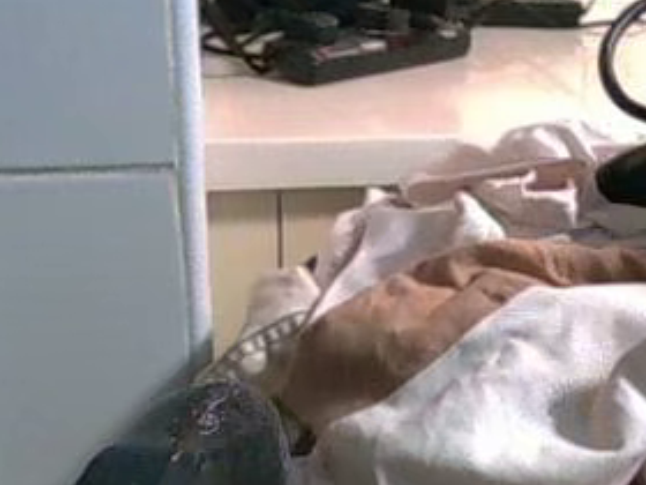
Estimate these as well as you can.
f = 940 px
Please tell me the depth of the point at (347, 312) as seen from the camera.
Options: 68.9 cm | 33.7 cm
33.7 cm
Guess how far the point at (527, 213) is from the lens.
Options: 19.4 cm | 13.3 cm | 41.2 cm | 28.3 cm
41.2 cm
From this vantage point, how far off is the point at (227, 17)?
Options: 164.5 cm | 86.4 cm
86.4 cm
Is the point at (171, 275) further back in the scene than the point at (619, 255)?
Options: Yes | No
Yes
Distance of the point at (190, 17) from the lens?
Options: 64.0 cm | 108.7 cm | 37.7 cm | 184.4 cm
37.7 cm
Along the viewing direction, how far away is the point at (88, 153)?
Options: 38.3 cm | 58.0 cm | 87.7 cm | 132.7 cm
38.3 cm
